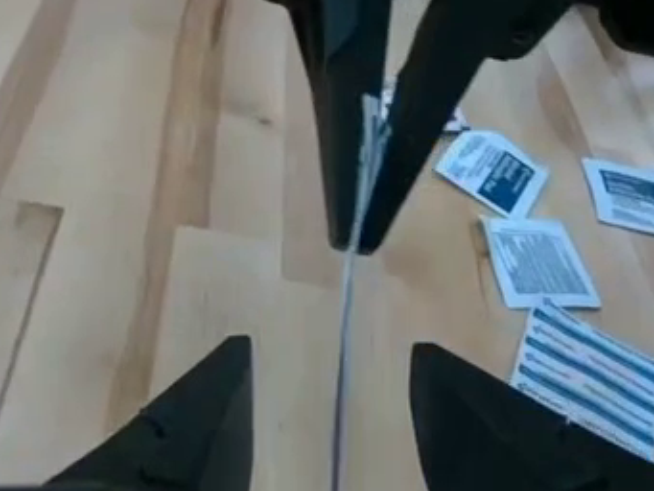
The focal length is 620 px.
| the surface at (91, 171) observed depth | 25.2cm |
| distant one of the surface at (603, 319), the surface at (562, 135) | the surface at (562, 135) |
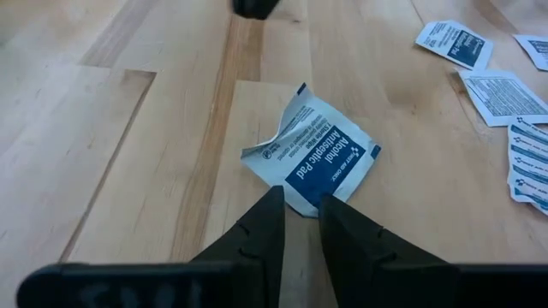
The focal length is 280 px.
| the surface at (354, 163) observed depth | 12.2cm |
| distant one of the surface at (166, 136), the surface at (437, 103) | the surface at (437, 103) |
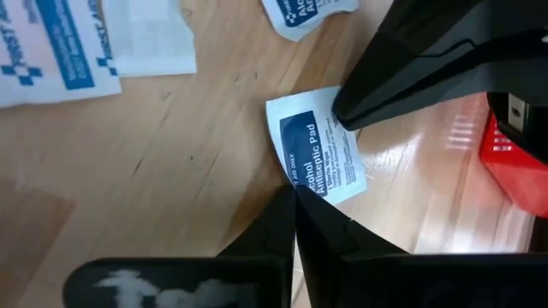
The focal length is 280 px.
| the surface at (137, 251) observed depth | 7.3cm |
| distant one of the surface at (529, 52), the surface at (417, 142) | the surface at (417, 142) |
